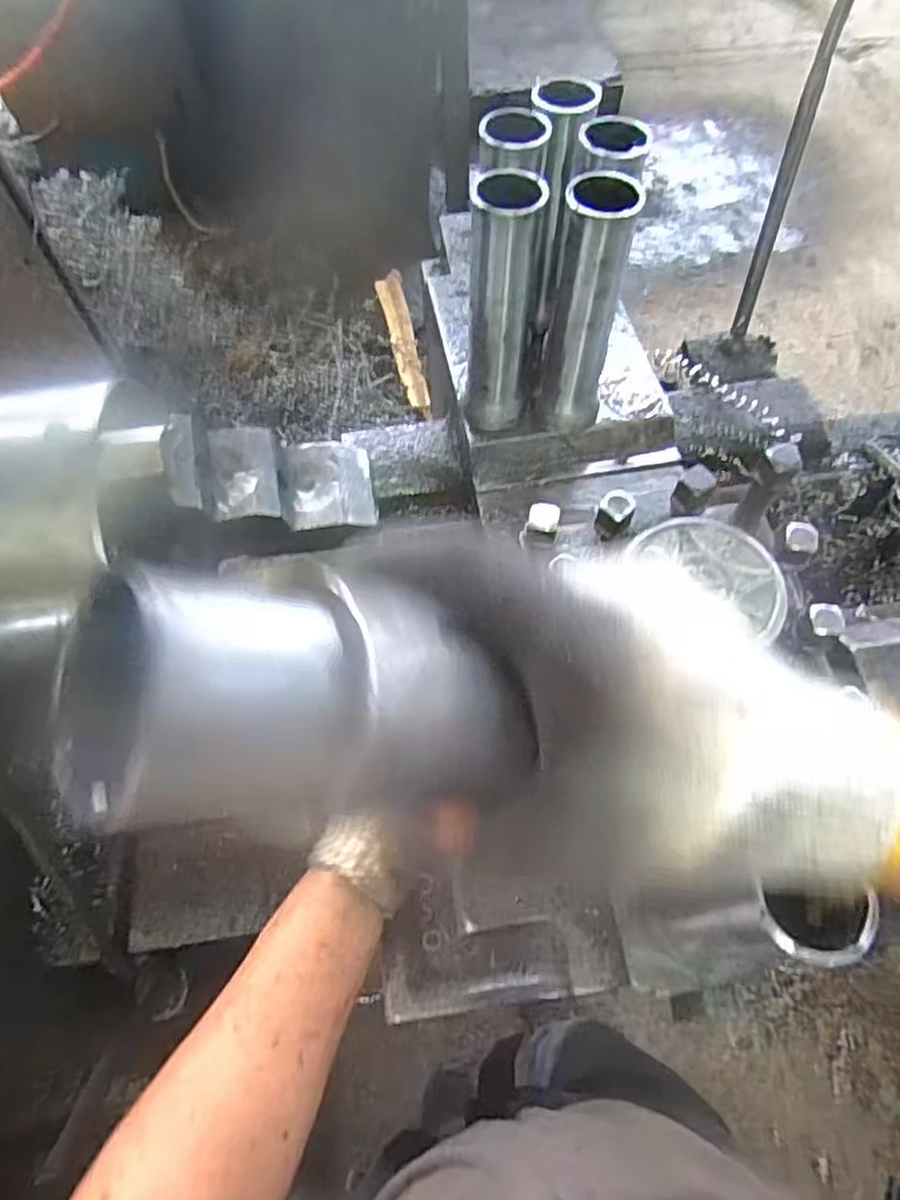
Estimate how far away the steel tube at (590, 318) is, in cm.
51.8
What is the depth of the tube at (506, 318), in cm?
51.9
